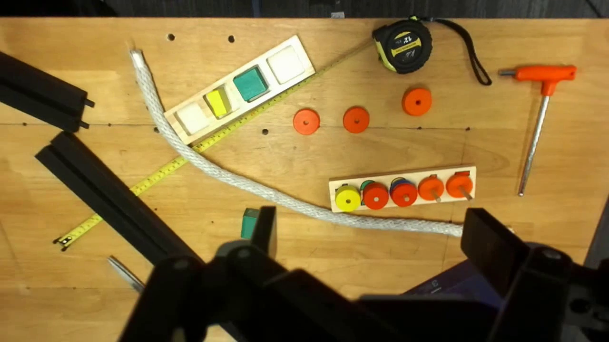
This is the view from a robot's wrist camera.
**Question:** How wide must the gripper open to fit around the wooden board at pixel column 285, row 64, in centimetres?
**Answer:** 5.4 centimetres or so.

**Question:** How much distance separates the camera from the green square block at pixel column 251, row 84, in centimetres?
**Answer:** It's about 45.8 centimetres away.

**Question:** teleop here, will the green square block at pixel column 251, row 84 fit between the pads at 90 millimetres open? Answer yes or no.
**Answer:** Yes.

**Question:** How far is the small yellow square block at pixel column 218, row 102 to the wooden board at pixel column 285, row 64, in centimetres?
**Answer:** Close to 10.3 centimetres.

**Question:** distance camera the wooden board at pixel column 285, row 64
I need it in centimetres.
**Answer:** It's roughly 46.3 centimetres from the lens.

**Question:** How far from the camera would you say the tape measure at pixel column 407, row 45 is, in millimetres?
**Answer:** I'd say 421 millimetres.

